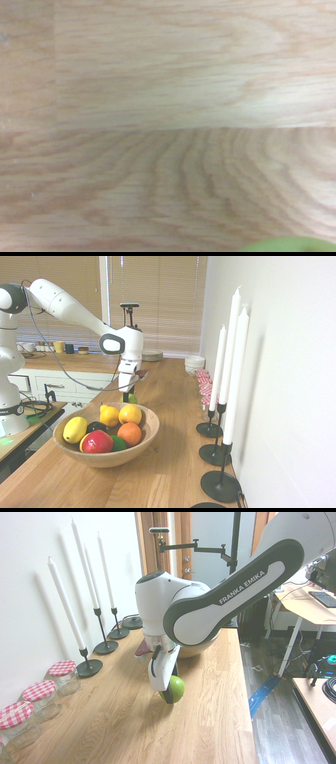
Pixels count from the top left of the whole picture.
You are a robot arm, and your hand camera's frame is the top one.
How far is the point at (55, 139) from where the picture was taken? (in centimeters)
17.7
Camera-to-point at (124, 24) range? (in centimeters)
17.7
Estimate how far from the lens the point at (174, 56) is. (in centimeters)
17.7
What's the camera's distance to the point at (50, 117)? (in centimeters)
17.7
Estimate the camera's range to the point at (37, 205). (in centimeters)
17.8
